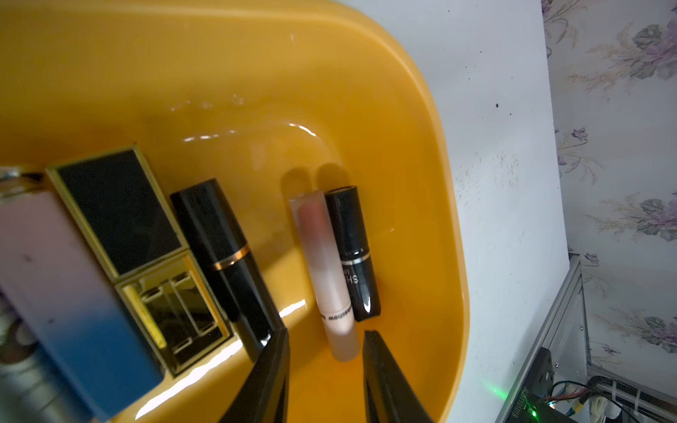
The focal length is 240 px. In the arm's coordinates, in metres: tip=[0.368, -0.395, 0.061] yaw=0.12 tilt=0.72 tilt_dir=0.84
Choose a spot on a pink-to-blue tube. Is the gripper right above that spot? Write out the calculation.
Pink-to-blue tube: pixel (55, 279)
Where the gripper would land: (290, 304)
Offset right in the picture ≈ -0.084 m
Offset up in the picture ≈ 0.031 m
Picture right, in the arm's axes = (cos(yaw), sin(yaw)) = (cos(0.12), sin(0.12)) = (0.993, 0.120)
Picture up, in the arm's axes = (-sin(yaw), cos(yaw)) = (-0.120, 0.993)
Move = offset right · picture right + offset up · picture up = -0.084 · (0.993, 0.120) + 0.031 · (-0.120, 0.993) = (-0.087, 0.021) m
Target = tip + move = (0.368, -0.395) + (-0.087, 0.021) = (0.281, -0.374) m
Length of the move = √((-0.087)² + 0.021²) = 0.089 m
Lined up (within 0.02 m)? 0.089 ≥ 0.02, so no
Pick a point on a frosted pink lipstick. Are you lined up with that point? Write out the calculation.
Frosted pink lipstick: pixel (324, 263)
Where the gripper would land: (290, 304)
Offset right in the picture ≈ 0.013 m
Offset up in the picture ≈ 0.023 m
Picture right, in the arm's axes = (cos(yaw), sin(yaw)) = (cos(0.12), sin(0.12)) = (0.993, 0.120)
Picture up, in the arm's axes = (-sin(yaw), cos(yaw)) = (-0.120, 0.993)
Move = offset right · picture right + offset up · picture up = 0.013 · (0.993, 0.120) + 0.023 · (-0.120, 0.993) = (0.010, 0.024) m
Target = tip + move = (0.368, -0.395) + (0.010, 0.024) = (0.378, -0.371) m
Length of the move = √(0.010² + 0.024²) = 0.026 m
Lined up (within 0.02 m)? 0.026 ≥ 0.02, so no
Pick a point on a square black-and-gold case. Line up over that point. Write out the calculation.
Square black-and-gold case: pixel (121, 209)
Where the gripper would land: (290, 304)
Offset right in the picture ≈ -0.067 m
Offset up in the picture ≈ 0.050 m
Picture right, in the arm's axes = (cos(yaw), sin(yaw)) = (cos(0.12), sin(0.12)) = (0.993, 0.120)
Picture up, in the arm's axes = (-sin(yaw), cos(yaw)) = (-0.120, 0.993)
Move = offset right · picture right + offset up · picture up = -0.067 · (0.993, 0.120) + 0.050 · (-0.120, 0.993) = (-0.073, 0.042) m
Target = tip + move = (0.368, -0.395) + (-0.073, 0.042) = (0.295, -0.353) m
Length of the move = √((-0.073)² + 0.042²) = 0.084 m
Already lined up (within 0.02 m)? 0.084 ≥ 0.02, so no
